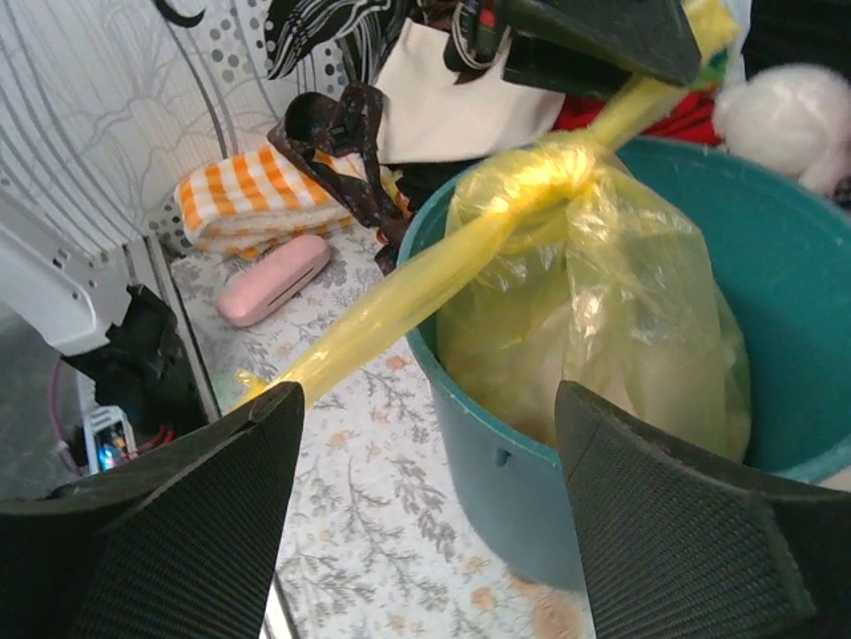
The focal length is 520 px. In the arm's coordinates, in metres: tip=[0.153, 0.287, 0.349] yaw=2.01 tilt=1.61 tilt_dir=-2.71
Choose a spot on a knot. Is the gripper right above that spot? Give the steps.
Knot: at (553, 165)
Spot straight below the gripper: below the image
Offset right in the image ≈ 0.054 m
Offset up in the image ≈ 0.110 m
Image right, in the arm's axes = (cos(yaw), sin(yaw)) = (cos(2.01), sin(2.01)) = (-0.425, 0.905)
Image up, in the arm's axes = (-sin(yaw), cos(yaw)) = (-0.905, -0.425)
Move = offset right × image right + offset up × image up = 0.054 × (-0.425, 0.905) + 0.110 × (-0.905, -0.425) = (-0.122, 0.002) m
Target = tip + move = (0.153, 0.287) + (-0.122, 0.002) = (0.031, 0.289) m
Distance to move = √((-0.122)² + 0.002²) = 0.122 m
Lined up (within 0.02 m)? 0.122 ≥ 0.02, so no
